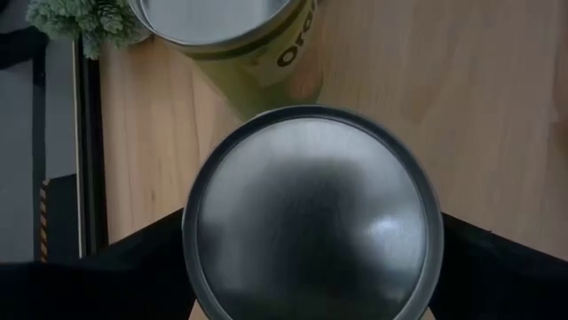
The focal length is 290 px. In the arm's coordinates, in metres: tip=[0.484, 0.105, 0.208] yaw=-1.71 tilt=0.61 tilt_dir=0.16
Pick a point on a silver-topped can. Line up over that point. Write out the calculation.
Silver-topped can: at (311, 223)
Spot straight below the gripper: (312, 212)
Error right in the image ~ 0.004 m
Error up in the image ~ -0.006 m
Image right, in the arm's axes = (cos(yaw), sin(yaw)) = (cos(-1.71), sin(-1.71)) = (-0.139, -0.990)
Image up, in the arm's axes = (-sin(yaw), cos(yaw)) = (0.990, -0.139)
Move = error right * image right + error up * image up = 0.004 * (-0.139, -0.990) + (-0.006) * (0.990, -0.139) = (-0.006, -0.003) m
New position = tip + move = (0.484, 0.105) + (-0.006, -0.003) = (0.478, 0.102) m
Length of the move = sqrt((-0.006)**2 + (-0.003)**2) = 0.007 m
Lined up before moving (within 0.02 m)? 0.007 < 0.02, so yes
